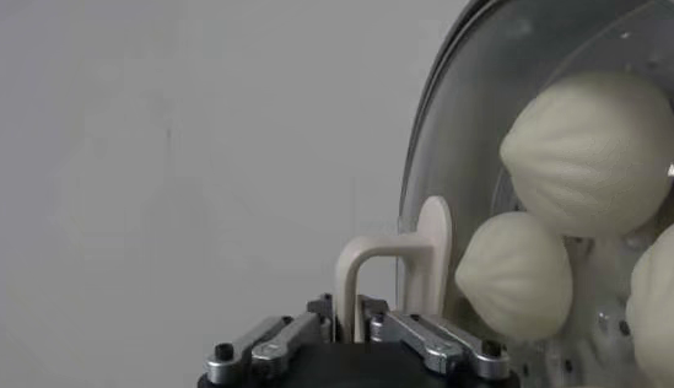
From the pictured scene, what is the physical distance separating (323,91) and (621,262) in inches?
13.90

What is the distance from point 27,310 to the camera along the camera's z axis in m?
0.465

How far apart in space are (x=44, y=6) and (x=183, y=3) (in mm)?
159

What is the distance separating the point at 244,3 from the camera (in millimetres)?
460

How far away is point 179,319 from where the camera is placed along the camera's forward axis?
0.476m

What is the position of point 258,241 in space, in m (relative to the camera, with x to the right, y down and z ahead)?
(-0.094, 0.057, 0.477)

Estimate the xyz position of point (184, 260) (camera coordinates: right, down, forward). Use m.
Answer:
(-0.182, 0.080, 0.472)

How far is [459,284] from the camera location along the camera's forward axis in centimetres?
25.5

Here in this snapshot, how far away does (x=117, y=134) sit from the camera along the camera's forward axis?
460 millimetres

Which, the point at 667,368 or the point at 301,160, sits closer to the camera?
the point at 667,368

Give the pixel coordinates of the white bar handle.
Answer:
(389, 244)

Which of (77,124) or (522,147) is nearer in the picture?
(522,147)

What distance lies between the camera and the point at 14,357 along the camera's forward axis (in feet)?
1.531

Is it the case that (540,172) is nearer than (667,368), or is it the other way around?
(667,368)

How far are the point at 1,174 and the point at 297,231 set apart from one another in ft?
1.159

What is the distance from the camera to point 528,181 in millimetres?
189

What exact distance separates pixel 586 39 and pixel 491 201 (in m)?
0.127

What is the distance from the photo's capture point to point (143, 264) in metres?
0.469
